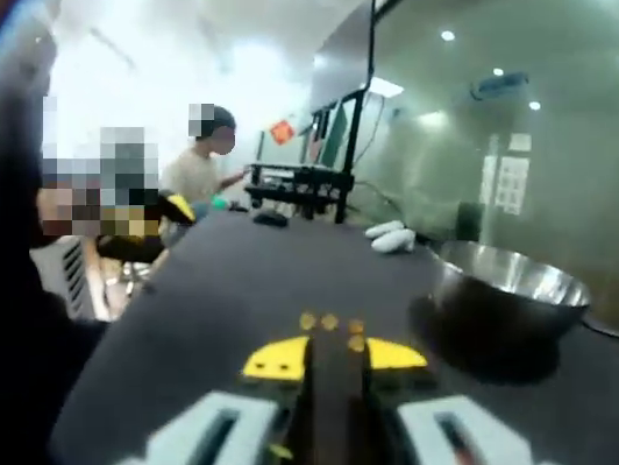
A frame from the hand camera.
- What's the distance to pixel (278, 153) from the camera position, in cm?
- 375.0 cm
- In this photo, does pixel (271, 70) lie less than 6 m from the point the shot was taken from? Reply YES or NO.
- YES
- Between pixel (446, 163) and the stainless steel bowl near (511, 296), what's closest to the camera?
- the stainless steel bowl near (511, 296)
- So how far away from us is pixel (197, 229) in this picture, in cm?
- 50.8 cm
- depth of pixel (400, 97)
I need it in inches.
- 39.8 in
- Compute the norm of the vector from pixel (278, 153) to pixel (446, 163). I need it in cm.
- 333.2 cm
